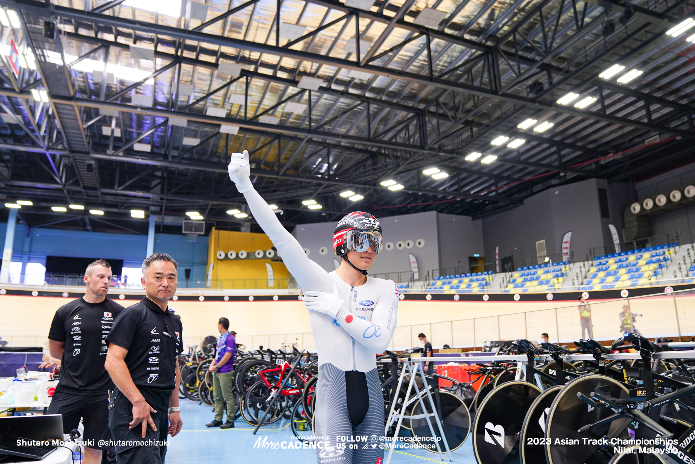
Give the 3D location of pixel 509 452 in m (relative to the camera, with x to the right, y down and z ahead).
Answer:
(1.36, 1.85, 3.82)

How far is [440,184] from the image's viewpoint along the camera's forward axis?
25328mm

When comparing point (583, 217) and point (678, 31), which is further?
point (583, 217)

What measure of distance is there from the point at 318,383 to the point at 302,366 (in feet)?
19.2

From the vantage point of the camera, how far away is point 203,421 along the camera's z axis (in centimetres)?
805

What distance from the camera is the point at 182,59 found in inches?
485

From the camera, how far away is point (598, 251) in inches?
861

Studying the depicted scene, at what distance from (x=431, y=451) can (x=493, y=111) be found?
13.8 m

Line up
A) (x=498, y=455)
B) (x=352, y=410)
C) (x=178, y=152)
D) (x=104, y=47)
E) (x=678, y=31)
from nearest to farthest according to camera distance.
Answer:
(x=352, y=410), (x=498, y=455), (x=678, y=31), (x=104, y=47), (x=178, y=152)

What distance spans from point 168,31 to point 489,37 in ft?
25.8

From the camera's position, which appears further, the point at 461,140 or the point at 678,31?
the point at 461,140

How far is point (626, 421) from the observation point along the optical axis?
10.0ft

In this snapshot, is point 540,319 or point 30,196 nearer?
point 540,319

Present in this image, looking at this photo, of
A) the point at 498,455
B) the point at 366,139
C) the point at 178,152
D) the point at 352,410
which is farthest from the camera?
the point at 178,152

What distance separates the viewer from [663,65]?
13695 millimetres

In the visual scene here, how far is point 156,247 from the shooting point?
30859mm

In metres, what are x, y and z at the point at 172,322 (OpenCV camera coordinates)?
(-1.07, 0.55, 2.78)

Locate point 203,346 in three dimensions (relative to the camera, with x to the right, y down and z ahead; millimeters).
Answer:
(-3914, 3110, 12367)

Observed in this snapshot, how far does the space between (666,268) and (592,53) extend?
882 cm

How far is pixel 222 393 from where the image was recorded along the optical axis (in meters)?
7.68

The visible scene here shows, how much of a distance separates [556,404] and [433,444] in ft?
8.63

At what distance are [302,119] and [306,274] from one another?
15019 millimetres

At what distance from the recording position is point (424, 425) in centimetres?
546
